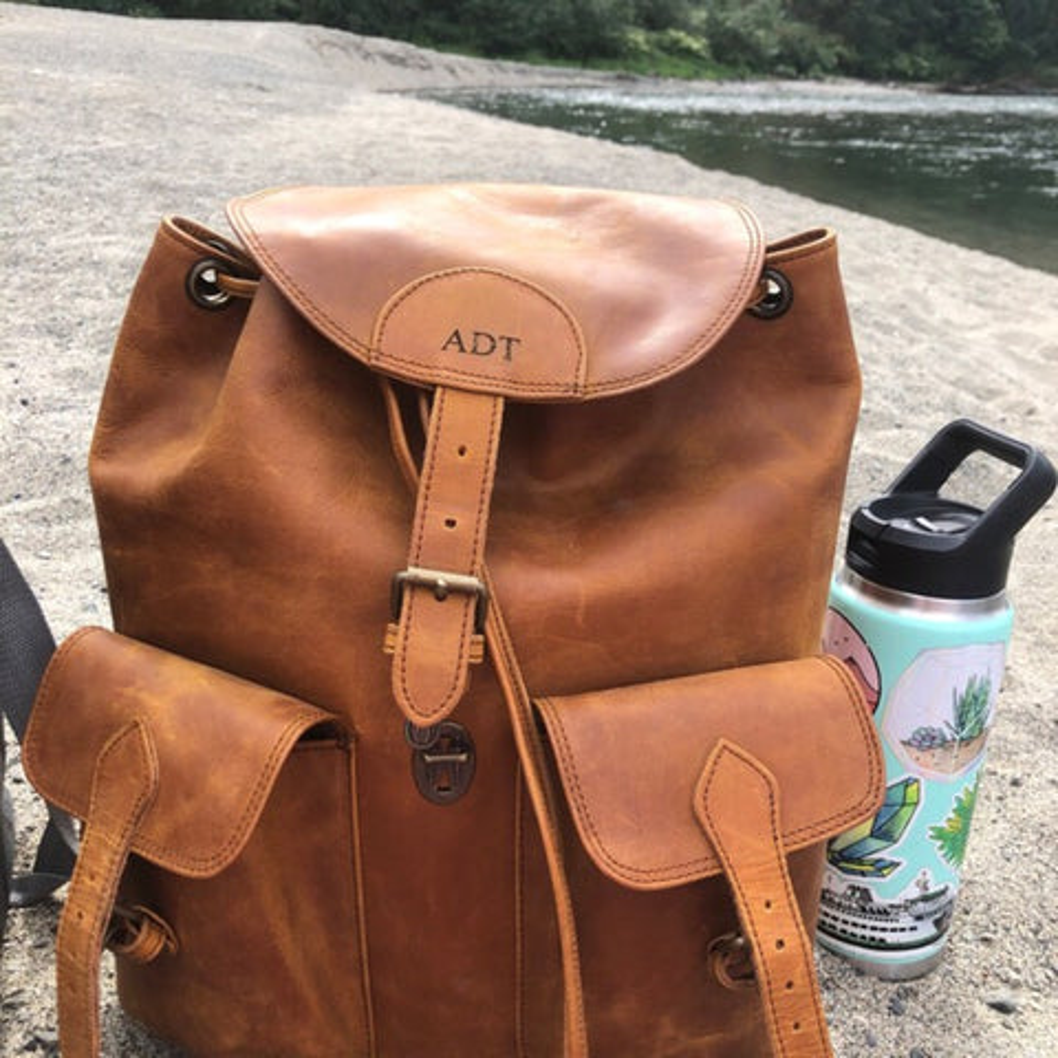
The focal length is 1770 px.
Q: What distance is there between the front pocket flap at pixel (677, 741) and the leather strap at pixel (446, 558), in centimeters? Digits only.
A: 12.4
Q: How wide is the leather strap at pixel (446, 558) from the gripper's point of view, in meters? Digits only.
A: 0.028
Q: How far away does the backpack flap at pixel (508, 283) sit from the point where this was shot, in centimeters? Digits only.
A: 74.3
